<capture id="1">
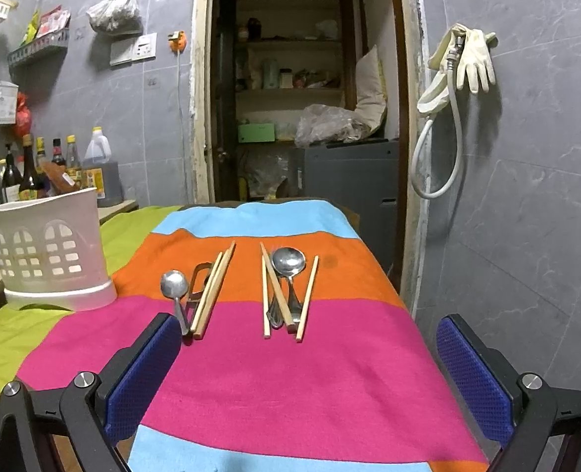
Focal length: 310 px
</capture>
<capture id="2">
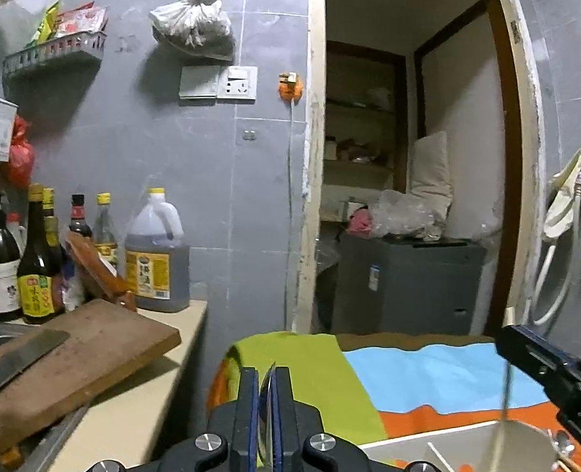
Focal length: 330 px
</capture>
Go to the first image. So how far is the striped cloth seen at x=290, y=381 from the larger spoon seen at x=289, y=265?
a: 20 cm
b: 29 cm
a
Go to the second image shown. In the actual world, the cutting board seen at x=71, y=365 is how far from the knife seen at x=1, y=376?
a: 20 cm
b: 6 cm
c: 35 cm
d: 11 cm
d
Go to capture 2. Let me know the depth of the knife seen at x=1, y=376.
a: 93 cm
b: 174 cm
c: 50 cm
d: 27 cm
d
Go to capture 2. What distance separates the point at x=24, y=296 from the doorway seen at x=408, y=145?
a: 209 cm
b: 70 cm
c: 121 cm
a
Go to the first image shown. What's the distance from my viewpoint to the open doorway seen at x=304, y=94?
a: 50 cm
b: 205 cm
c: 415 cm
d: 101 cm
b
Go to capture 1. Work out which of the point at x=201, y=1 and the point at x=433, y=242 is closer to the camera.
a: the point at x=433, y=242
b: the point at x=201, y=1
b
